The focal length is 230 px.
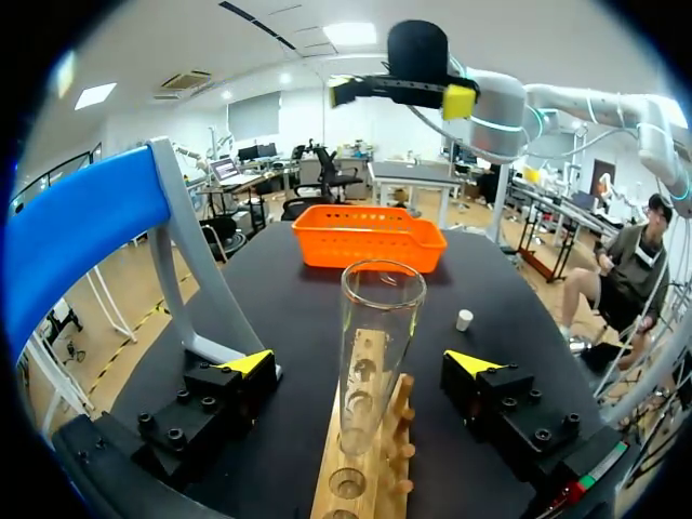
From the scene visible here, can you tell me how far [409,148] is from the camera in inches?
177.18

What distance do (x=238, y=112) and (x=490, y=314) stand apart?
662.3 centimetres

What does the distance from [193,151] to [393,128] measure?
400.8 cm

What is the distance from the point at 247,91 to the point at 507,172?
17.295 feet

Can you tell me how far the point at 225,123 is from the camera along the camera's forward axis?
176.62 inches

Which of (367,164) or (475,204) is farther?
(475,204)

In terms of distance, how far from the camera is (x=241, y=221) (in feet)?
7.518

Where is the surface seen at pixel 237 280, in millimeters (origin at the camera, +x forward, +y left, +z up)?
(413, 238, -21)

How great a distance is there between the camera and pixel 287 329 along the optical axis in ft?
1.029

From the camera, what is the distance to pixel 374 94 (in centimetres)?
20.2

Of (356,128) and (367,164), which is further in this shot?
(356,128)

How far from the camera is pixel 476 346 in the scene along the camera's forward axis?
11.11 inches

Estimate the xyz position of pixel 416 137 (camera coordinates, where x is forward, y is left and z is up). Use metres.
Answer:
(4.355, -1.318, 2.927)

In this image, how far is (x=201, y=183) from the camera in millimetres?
2390

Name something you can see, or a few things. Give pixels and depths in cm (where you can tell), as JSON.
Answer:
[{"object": "wooden rack", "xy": [362, 470]}, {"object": "small white stopper", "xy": [464, 320], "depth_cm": 29.8}, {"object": "clear test tube", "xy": [376, 346]}, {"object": "orange basket", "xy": [368, 236], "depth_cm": 40.1}]

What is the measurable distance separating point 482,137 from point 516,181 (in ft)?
15.681

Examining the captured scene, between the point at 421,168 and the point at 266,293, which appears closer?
the point at 266,293

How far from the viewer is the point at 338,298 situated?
0.376 m
